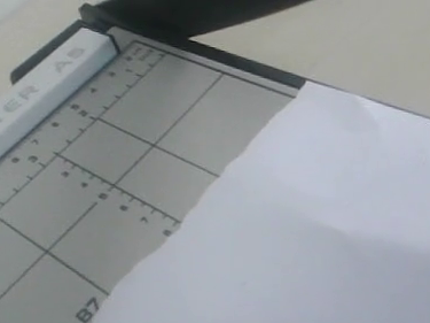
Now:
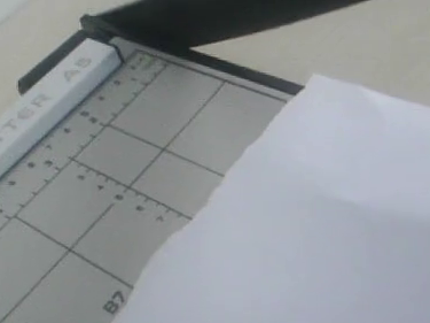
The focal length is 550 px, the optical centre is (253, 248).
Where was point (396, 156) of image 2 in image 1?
[402, 156]
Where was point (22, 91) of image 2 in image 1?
[13, 83]
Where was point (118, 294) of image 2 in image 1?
[93, 302]
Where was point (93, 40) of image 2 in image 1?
[88, 30]
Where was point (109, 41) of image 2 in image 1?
[106, 32]
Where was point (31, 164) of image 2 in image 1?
[15, 160]
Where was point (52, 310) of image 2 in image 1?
[22, 317]
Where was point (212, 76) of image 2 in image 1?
[211, 68]
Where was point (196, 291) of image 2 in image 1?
[176, 300]
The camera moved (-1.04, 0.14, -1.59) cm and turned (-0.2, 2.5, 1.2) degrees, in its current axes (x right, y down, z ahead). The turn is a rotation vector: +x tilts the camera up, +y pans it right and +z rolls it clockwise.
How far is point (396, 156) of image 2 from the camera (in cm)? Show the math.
In image 1: (402, 156)
Lens distortion: small
Without the rotation = (402, 156) rotated by (0.2, -2.5, -1.2) degrees = (375, 152)
Disparity in x = 375 - 396 = -21 px
Pixels from centre = 375 - 253 = 122 px
Depth = (focal length × move right - pixels from centre × move ahead) / disparity = (550 × (-1.04) - 122 × (-1.59)) / (-21) = (-572 - (-193.98)) / (-21) = -378.02 / (-21) = 18.0 cm
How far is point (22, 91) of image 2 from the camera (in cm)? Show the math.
In image 1: (13, 83)
Lens distortion: small
Without the rotation = (13, 83) rotated by (0.2, -2.5, -1.2) degrees = (-20, 83)
Disparity in x = -20 - 22 = -42 px
Pixels from centre = -20 - 253 = -273 px
Depth = (focal length × move right - pixels from centre × move ahead) / disparity = (550 × (-1.04) - (-273) × (-1.59)) / (-42) = (-572 - 434.07) / (-42) = -1006.07 / (-42) = 24.0 cm
